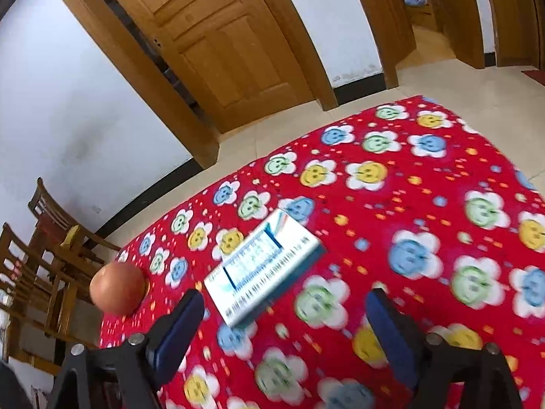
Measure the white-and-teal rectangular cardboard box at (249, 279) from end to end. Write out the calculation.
Physical size ≈ 8.8 cm
Opposite edges: (218, 311), (304, 227)
Size in pixels = √((304 − 218)² + (311 − 227)²) = 120 px
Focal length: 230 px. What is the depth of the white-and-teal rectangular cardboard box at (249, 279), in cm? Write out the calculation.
Distance from the camera = focal length × physical size ÷ size in pixels = 230 × 8.8 ÷ 120 = 16.9 cm
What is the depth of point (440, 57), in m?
1.189
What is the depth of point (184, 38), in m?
1.028
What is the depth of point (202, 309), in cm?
10.5
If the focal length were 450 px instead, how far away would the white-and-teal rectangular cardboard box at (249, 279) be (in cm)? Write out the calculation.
Distance from the camera = focal length × physical size ÷ size in pixels = 450 × 8.8 ÷ 120 = 33.0 cm
